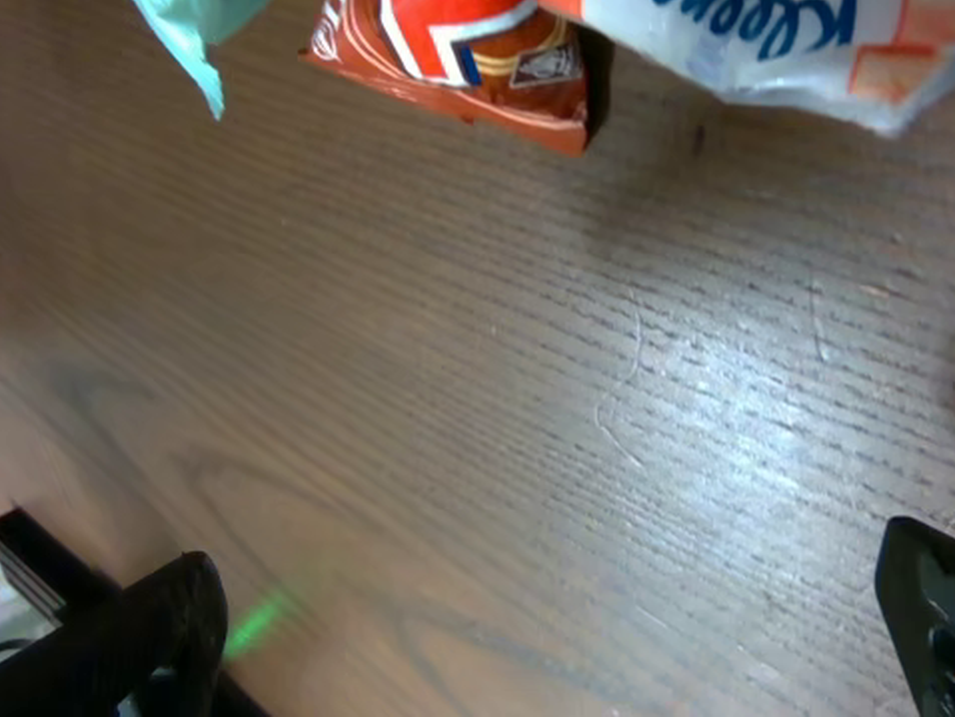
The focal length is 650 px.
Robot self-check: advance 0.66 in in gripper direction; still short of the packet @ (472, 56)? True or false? True
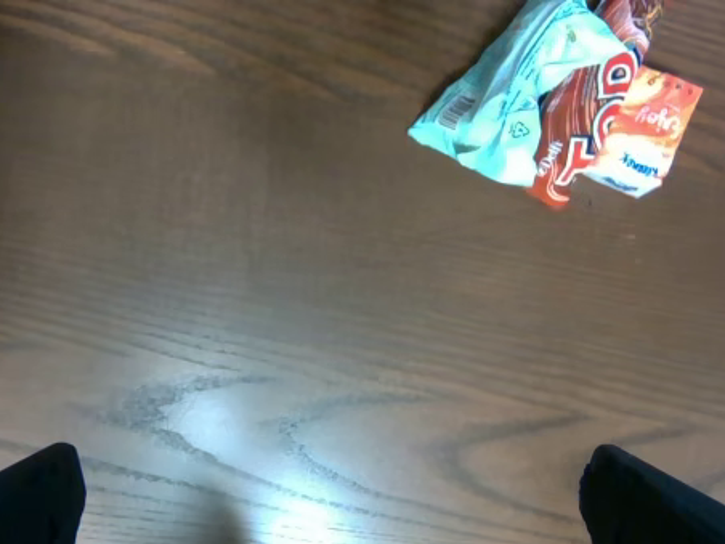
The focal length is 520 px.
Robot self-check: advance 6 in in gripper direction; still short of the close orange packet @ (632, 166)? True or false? True
